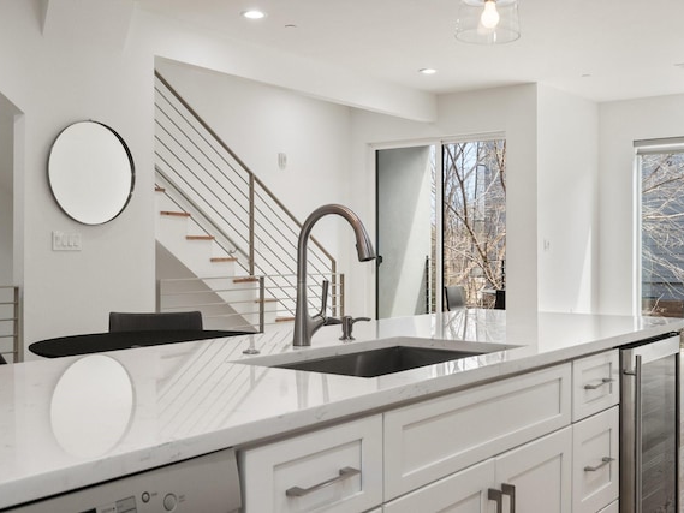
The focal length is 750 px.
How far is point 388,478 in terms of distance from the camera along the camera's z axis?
4.66 ft

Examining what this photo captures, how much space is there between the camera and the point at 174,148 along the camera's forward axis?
651 centimetres

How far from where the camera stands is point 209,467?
1.08 m

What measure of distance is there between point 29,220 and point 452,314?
100 inches

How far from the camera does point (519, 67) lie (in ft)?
21.8

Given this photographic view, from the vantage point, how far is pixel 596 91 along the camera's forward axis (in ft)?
25.6

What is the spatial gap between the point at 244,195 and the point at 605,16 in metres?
3.27

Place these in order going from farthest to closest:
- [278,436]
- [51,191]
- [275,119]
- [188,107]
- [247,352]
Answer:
[275,119], [188,107], [51,191], [247,352], [278,436]

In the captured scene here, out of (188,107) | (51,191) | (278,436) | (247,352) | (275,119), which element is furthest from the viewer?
(275,119)

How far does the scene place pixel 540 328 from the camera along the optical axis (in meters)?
2.53

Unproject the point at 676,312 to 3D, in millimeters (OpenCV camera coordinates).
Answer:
(3631, 614, 8240)

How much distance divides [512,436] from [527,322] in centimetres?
95

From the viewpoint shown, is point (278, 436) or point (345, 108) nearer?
point (278, 436)

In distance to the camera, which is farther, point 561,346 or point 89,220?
point 89,220

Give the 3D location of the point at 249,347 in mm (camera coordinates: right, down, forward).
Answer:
(-247, 244, 2013)

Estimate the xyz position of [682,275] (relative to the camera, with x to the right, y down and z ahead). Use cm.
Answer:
(366, 21, 816)

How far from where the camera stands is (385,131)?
8.33 meters

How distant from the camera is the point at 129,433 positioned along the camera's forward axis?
1068mm

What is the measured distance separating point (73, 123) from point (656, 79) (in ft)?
17.9

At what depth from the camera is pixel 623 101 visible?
8288 mm

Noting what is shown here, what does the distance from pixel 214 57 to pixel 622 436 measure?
4.12 meters

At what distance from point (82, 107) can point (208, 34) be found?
51.0 inches

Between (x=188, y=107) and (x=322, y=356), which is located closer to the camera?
(x=322, y=356)
